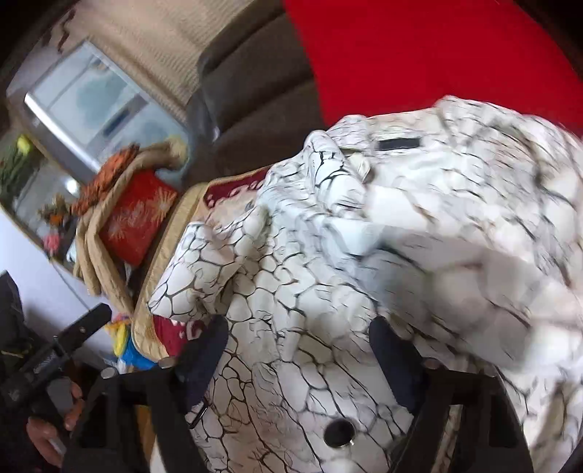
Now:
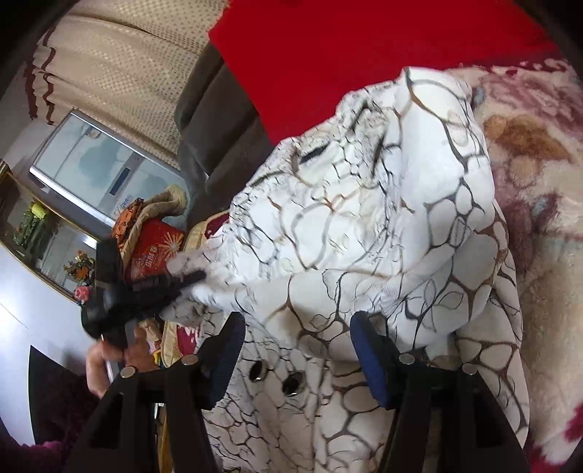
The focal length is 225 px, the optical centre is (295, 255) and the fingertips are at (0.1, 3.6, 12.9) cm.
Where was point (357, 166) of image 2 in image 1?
[477, 185]
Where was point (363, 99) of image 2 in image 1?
[493, 117]
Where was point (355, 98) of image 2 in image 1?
[477, 109]
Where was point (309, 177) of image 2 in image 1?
[405, 173]
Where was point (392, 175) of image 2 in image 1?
[552, 226]
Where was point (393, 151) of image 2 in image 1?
[561, 204]
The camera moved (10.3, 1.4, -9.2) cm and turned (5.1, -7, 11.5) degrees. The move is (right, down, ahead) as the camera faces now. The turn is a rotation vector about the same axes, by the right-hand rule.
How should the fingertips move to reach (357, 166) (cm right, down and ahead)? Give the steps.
In image 1: (477, 185)
Lens distortion: too large to triangulate
Depth ≈ 22.7 cm
Right of the camera ≈ 6.8 cm
Down from the camera ≈ -9.9 cm
Offset = (right, down, depth) - fingertips = (6.8, -9.9, 22.7) - (0.1, 3.6, 12.9) = (6.7, -13.5, 9.8) cm
Between the fingers? no
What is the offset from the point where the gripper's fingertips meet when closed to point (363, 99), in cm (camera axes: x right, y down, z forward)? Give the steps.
In image 1: (493, 117)
Lens distortion: too large to triangulate
Depth ≈ 20.4 cm
Right of the camera ≈ 7.8 cm
Down from the camera ≈ -17.9 cm
Offset = (right, down, depth) - fingertips = (7.8, -17.9, 20.4) - (0.1, 3.6, 12.9) = (7.7, -21.5, 7.5) cm
Between the fingers? no
